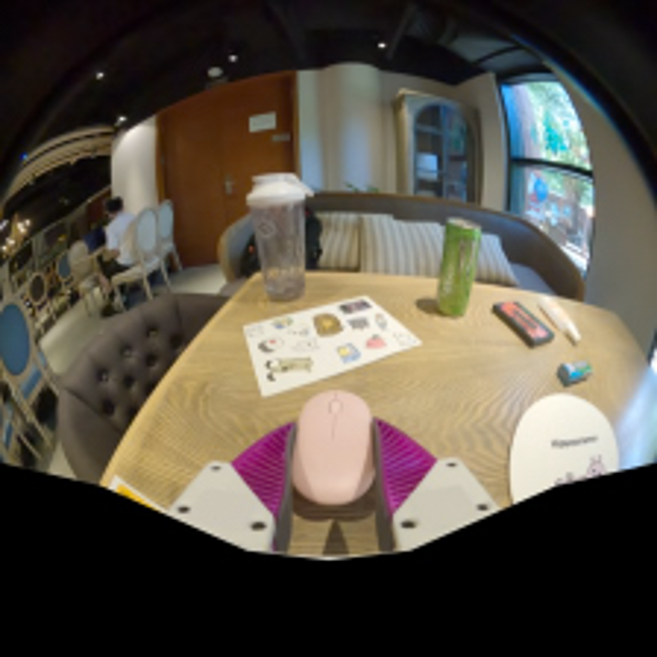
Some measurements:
How far back from the lens is the point at (212, 206)?
It's 261cm away.
What is the distance between the point at (415, 526) and the point at (192, 476), measured point to point?
approx 21cm
Camera-to-point at (227, 247) range?
The camera is 106cm from the point at (227, 247).
How much distance lies between the point at (212, 206) and the point at (338, 133), point to point?
Straight line: 169cm.
Estimate how far from the lens the point at (271, 136) is.
Somewhere near 223cm.
Tell me the distance between the point at (227, 247) and the point at (365, 277).
It comes to 80cm.
Say whether the point at (338, 133) sits closer to the lens than the point at (415, 526) does. Reply YES or NO.
NO
distance camera the point at (192, 476)
18cm or so.
